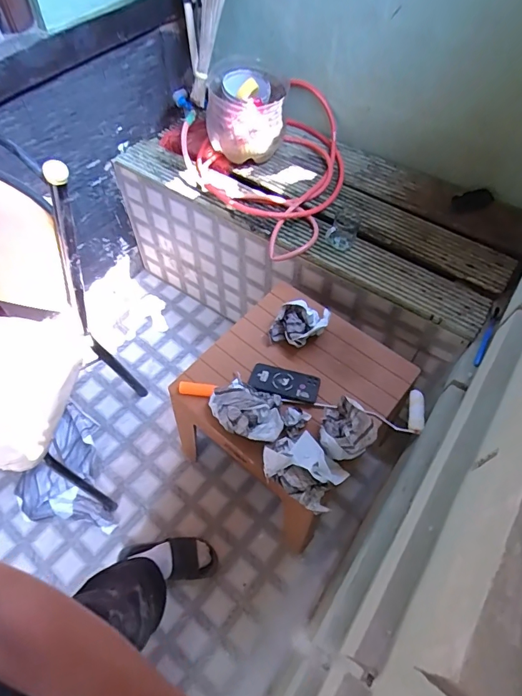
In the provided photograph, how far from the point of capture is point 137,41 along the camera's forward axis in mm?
1258

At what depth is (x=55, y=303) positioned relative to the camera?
107.7 cm

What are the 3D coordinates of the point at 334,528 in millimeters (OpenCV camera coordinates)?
(227, 555, 1332)

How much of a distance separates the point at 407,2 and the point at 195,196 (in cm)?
72.4

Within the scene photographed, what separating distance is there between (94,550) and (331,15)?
1.680 m

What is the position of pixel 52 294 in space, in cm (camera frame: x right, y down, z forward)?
(-50.5, -12.9, 105.3)

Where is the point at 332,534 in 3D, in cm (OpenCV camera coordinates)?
(21.8, 56.9, 132.5)

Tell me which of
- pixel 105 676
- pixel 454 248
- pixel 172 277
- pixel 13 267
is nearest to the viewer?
pixel 105 676

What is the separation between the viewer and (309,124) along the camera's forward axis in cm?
136.2

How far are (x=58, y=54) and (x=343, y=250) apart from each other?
2.816 feet

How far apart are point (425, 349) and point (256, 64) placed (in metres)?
0.949

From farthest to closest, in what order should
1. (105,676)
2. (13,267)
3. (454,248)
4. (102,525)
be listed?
(102,525)
(454,248)
(13,267)
(105,676)

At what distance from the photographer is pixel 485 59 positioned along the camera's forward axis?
42.45 inches

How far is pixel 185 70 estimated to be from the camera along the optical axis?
54.88 inches

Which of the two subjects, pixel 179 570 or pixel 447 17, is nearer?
pixel 447 17

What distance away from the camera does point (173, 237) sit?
1568 mm

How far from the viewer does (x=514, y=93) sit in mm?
1106

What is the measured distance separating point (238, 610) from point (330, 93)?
1520 millimetres

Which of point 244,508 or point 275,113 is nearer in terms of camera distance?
point 275,113

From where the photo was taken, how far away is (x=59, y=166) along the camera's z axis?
0.767 metres

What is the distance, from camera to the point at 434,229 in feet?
4.064

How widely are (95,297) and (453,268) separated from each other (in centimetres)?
133.8

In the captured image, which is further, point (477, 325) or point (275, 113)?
point (275, 113)
